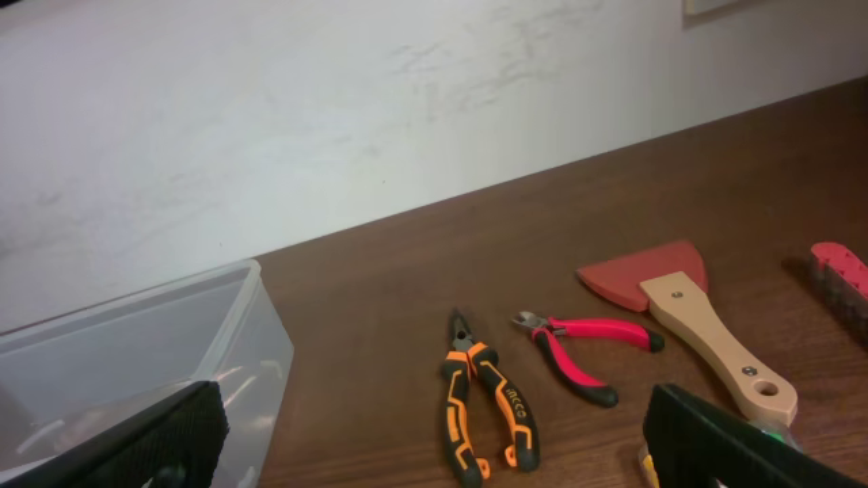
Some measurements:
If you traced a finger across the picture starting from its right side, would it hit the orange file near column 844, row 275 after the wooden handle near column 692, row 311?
no
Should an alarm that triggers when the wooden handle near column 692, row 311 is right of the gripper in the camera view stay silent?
no
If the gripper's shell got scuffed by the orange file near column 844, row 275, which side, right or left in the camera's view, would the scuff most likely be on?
right
